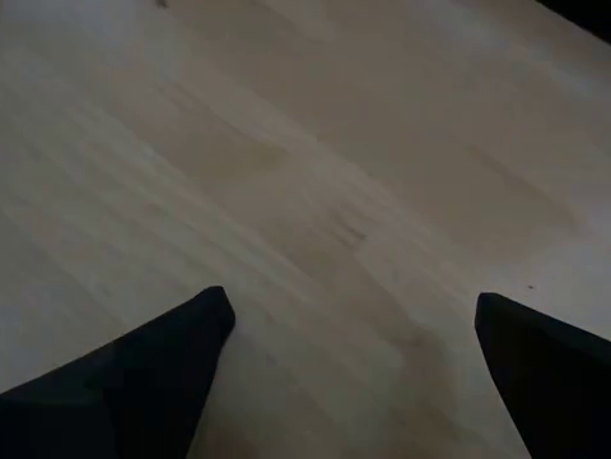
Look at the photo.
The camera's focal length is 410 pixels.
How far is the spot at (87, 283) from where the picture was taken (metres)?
Approximately 0.106 m
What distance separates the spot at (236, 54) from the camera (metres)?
Approximately 0.157 m
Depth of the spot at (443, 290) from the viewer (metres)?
Approximately 0.122 m
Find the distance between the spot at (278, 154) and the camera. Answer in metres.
Approximately 0.137 m
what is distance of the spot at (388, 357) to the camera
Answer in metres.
Approximately 0.110 m
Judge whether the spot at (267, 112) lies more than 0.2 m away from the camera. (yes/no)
No
